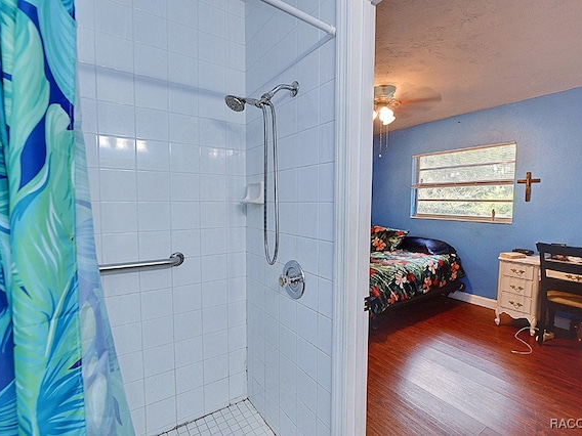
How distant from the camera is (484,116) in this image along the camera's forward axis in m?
3.59

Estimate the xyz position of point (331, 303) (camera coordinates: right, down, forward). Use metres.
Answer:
(0.17, 0.35, 1.15)

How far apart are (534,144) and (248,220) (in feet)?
11.4

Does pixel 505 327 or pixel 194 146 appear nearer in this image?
pixel 194 146

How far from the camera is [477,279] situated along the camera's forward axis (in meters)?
3.68

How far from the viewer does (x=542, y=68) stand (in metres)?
2.49

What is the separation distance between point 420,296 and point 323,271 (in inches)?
101

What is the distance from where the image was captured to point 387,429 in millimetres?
1683

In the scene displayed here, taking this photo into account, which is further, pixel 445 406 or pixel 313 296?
pixel 445 406

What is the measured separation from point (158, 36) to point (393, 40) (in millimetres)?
1637

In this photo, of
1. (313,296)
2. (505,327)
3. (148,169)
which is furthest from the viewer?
(505,327)

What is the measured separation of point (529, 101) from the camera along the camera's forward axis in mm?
3206

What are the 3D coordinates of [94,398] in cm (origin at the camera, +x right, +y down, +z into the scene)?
(-37, 34, 54)

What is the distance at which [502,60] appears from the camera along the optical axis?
2374 mm

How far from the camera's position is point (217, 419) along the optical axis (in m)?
1.72

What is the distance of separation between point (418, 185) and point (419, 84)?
6.17 feet

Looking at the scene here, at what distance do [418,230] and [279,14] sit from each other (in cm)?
384

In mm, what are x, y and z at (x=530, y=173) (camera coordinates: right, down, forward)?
(2770, -516, 3213)

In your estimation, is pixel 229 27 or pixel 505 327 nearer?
pixel 229 27

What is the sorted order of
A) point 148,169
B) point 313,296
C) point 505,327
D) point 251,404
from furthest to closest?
point 505,327
point 251,404
point 148,169
point 313,296

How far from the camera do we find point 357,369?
111 centimetres

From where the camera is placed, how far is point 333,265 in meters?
1.12

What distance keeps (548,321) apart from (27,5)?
398cm
